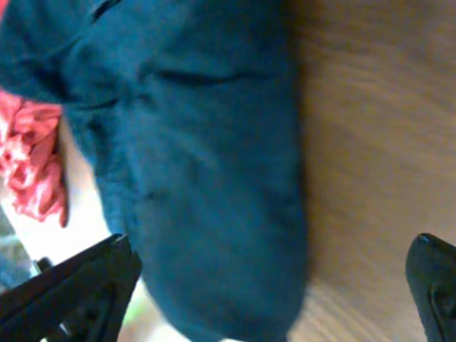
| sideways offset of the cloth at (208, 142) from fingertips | left 3.5 cm |
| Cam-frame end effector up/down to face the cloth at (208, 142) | up |
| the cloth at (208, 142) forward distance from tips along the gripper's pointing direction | 8.6 cm |
